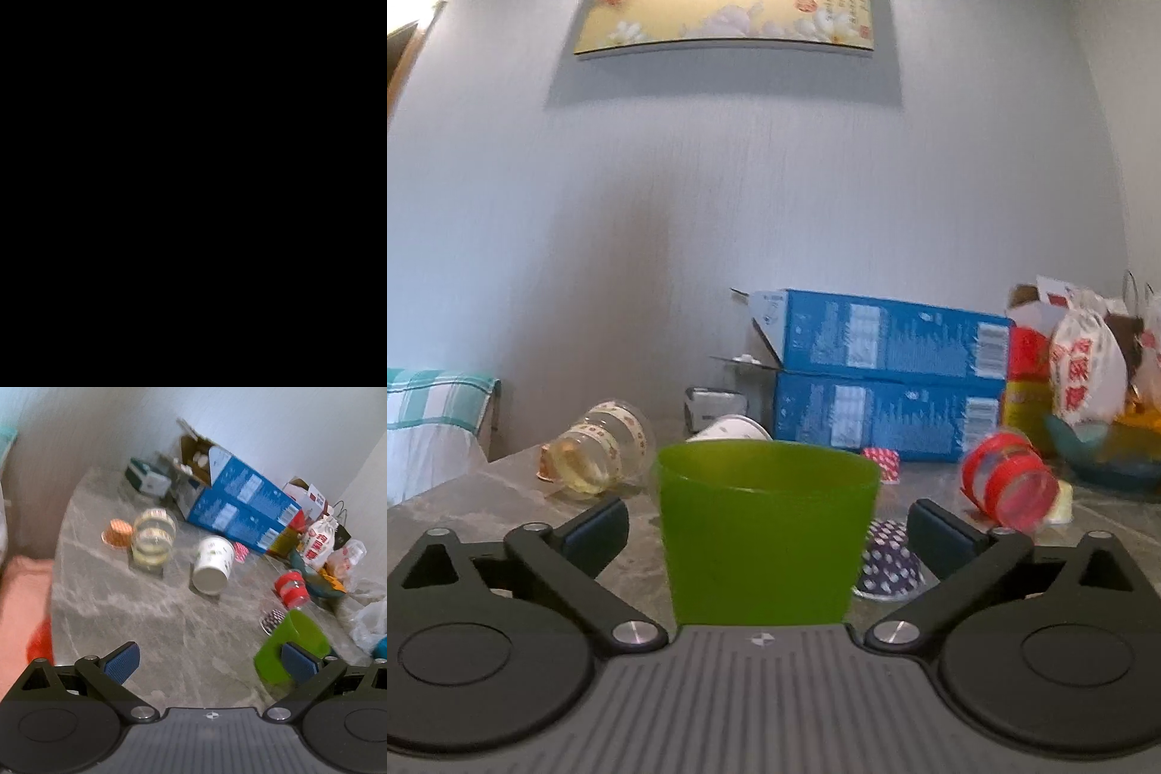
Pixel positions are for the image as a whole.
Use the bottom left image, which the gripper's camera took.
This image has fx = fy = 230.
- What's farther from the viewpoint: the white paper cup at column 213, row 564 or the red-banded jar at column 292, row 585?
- It's the red-banded jar.
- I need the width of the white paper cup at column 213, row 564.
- Maybe 2.2 in.
